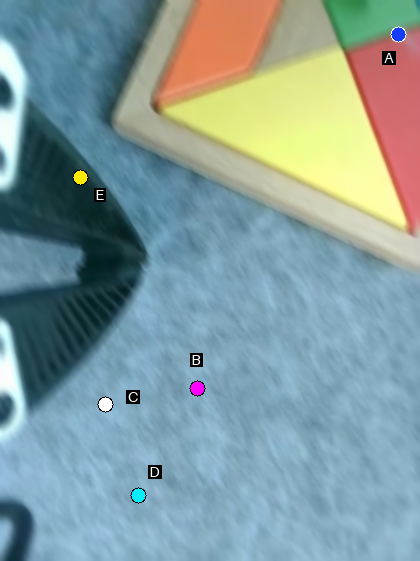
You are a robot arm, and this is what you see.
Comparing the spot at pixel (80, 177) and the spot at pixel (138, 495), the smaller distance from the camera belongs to the spot at pixel (80, 177).
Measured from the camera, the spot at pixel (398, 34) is 0.140 m away.
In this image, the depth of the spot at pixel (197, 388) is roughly 0.139 m.
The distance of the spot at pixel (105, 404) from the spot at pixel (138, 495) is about 0.033 m.
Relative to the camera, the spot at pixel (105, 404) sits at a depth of 0.134 m.
